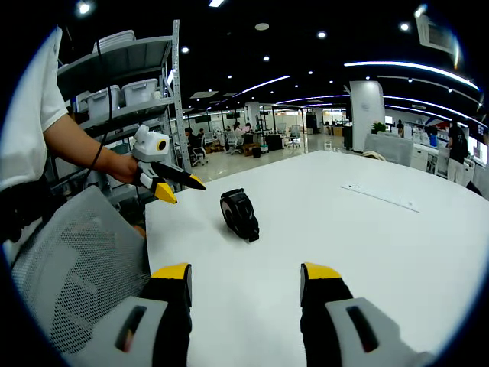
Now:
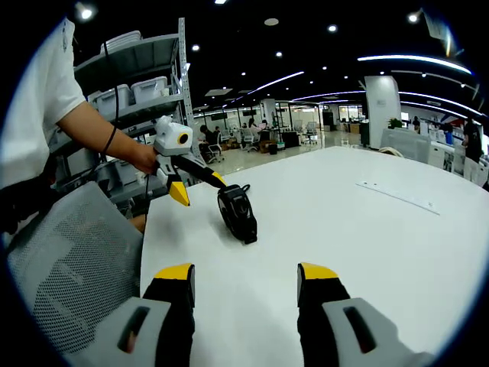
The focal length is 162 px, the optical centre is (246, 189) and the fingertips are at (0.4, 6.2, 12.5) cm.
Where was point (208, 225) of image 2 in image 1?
[210, 227]
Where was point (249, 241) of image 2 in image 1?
[252, 239]
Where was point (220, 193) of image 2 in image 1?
[224, 197]
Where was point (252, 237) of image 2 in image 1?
[254, 235]
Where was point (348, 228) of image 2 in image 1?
[337, 226]
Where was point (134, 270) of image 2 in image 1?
[143, 275]
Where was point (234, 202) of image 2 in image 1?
[239, 204]
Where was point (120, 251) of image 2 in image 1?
[129, 257]
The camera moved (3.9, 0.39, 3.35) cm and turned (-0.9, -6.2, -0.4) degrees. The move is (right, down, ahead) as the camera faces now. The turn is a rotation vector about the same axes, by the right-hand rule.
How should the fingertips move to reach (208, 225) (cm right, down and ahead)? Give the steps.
Same point in image 1: (210, 227)
Lens distortion: small
With the camera's turn undone = (210, 227) rotated by (0.9, 6.2, 0.4) degrees = (228, 223)
Disparity in x = 228 − 208 = 20 px
Pixels from centre = 228 − 246 = -18 px
Depth = (focal length × move right − pixels from centre × move ahead) ÷ disparity = (162 × 3.9 − (-18) × 3.35) ÷ 20 = (631.8 − (-60.3)) ÷ 20 = 692.1 ÷ 20 = 34.6 cm
Right of the camera ≈ -8.5 cm
Down from the camera ≈ 8.0 cm
Offset = (right, down, depth) − fingertips = (-8.5, 8.0, 34.6) − (0.4, 6.2, 12.5) = (-8.9, 1.8, 22.1) cm
Between the fingers? no
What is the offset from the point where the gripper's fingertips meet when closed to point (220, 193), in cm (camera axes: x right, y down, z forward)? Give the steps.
Same point in image 1: (224, 197)
Lens distortion: small
With the camera's turn undone = (224, 197) rotated by (0.9, 6.2, 0.4) degrees = (242, 194)
Disparity in x = 242 − 220 = 22 px
Pixels from centre = 242 − 246 = -4 px
Depth = (focal length × move right − pixels from centre × move ahead) ÷ disparity = (162 × 3.9 − (-4) × 3.35) ÷ 22 = (631.8 − (-13.4)) ÷ 22 = 645.2 ÷ 22 = 29.3 cm
Right of the camera ≈ -4.8 cm
Down from the camera ≈ 0.9 cm
Offset = (right, down, depth) − fingertips = (-4.8, 0.9, 29.3) − (0.4, 6.2, 12.5) = (-5.2, -5.3, 16.8) cm
Between the fingers? no
